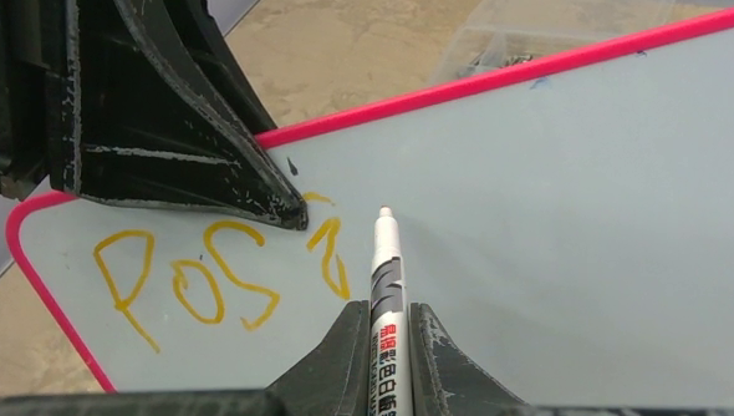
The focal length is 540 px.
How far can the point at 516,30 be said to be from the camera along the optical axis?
0.588 meters

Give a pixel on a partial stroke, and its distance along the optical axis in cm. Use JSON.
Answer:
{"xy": [329, 260], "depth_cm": 21.4}

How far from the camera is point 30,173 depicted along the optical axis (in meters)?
0.174

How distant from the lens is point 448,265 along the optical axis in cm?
20.6

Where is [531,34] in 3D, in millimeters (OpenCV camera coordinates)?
(177, -185, 571)

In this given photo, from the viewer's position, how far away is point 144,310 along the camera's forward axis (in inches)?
9.39

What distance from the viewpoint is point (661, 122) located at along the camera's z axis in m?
0.167

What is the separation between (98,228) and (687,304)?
231 mm

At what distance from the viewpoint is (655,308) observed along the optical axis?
0.193m

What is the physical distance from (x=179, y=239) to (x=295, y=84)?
1.631 feet

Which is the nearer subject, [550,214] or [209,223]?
[550,214]

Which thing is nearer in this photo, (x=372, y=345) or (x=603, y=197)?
(x=372, y=345)

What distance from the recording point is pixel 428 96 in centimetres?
18.1

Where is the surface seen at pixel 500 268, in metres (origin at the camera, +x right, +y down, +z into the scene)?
(0.051, 0.023, 0.202)

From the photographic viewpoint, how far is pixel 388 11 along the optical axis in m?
0.708

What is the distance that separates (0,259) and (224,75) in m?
0.701

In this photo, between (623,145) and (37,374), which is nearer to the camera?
(623,145)

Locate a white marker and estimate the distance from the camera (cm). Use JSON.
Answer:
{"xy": [385, 279], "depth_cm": 14.0}

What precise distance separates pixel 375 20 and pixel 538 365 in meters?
0.584
